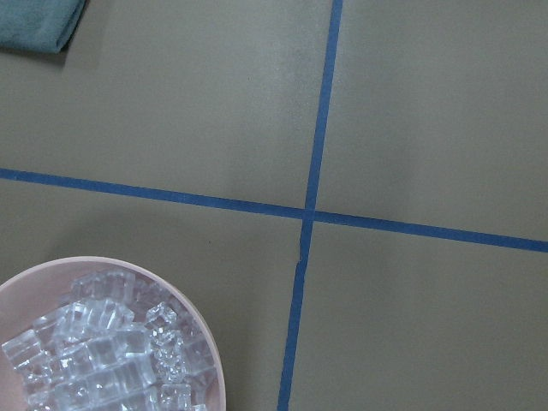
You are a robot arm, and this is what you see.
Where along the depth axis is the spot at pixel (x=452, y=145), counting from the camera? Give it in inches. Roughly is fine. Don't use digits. Fifteen inches
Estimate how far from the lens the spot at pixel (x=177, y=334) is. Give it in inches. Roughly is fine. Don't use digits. Twelve inches
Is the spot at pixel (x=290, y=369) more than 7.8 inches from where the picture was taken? Yes
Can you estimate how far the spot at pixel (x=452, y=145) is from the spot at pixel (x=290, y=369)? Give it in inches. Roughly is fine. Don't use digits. Ten inches
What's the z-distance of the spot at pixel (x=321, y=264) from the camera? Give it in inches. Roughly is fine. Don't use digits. Fifteen inches
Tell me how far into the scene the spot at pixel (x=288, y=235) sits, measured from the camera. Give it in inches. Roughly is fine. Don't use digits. Fifteen inches
